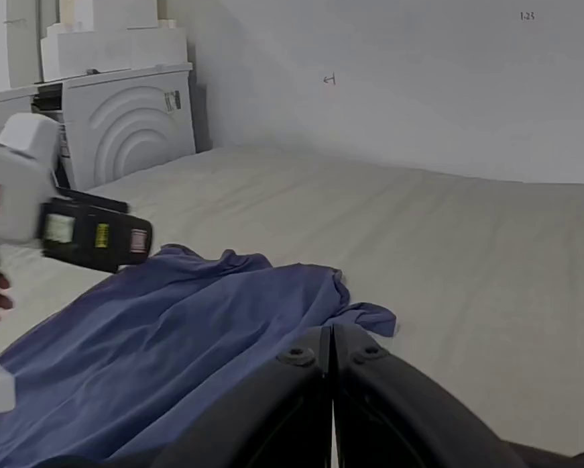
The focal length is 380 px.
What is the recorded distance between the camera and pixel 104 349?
450mm

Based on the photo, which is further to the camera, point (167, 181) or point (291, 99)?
point (291, 99)

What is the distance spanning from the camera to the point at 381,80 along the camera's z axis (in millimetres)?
1101

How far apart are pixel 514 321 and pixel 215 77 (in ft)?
4.795

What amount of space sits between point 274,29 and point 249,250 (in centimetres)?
95.6

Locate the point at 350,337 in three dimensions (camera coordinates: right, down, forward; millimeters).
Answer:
(15, 28, 100)

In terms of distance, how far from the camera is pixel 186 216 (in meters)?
0.833

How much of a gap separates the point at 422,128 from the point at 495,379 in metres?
0.891

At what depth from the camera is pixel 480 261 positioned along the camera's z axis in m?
0.571

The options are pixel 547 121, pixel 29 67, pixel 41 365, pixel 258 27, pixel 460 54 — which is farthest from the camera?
pixel 29 67

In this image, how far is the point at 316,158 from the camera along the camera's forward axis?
122.9 cm

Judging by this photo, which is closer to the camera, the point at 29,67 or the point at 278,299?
the point at 278,299

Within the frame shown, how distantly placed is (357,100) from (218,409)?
1220mm

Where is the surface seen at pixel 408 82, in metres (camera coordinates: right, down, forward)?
(0.351, -0.453, 1.052)

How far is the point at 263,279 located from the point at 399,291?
19.4cm

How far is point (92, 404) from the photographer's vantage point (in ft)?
1.233

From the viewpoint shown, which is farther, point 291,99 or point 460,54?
point 291,99

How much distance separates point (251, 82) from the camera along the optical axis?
1.406m

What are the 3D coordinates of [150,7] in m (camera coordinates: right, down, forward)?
(-0.573, -0.834, 1.228)

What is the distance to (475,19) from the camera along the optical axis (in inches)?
33.77

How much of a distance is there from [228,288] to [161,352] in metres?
0.130

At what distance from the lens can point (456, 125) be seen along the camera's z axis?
1.020m

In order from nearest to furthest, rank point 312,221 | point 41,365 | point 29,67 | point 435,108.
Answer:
point 41,365
point 312,221
point 435,108
point 29,67
